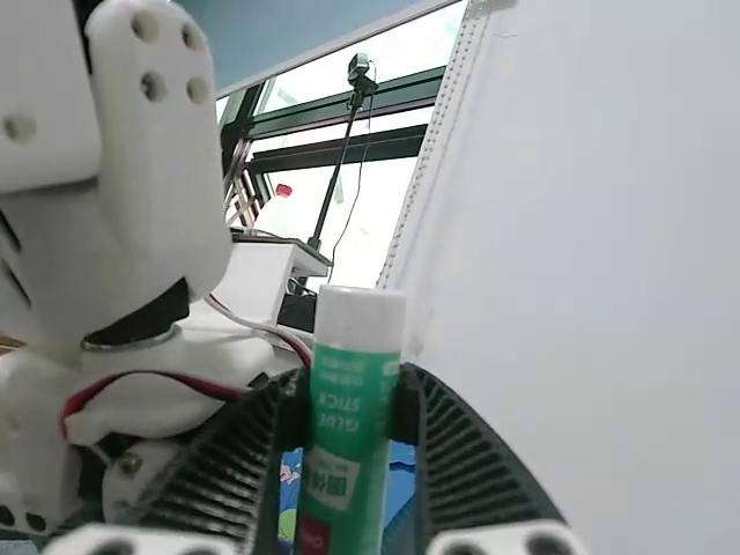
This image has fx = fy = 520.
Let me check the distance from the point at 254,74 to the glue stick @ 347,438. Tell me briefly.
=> ~103.8 cm
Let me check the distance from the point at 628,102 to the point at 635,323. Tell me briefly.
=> ~25.1 cm
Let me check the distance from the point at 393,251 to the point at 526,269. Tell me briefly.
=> ~19.9 cm
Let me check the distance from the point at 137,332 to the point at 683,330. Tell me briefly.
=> ~44.0 cm
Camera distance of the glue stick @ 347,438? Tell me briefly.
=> Close to 12.0 cm.
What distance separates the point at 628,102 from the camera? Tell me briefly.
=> 56.2 cm or so.
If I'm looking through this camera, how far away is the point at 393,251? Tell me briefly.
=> Depth: 70.1 cm.
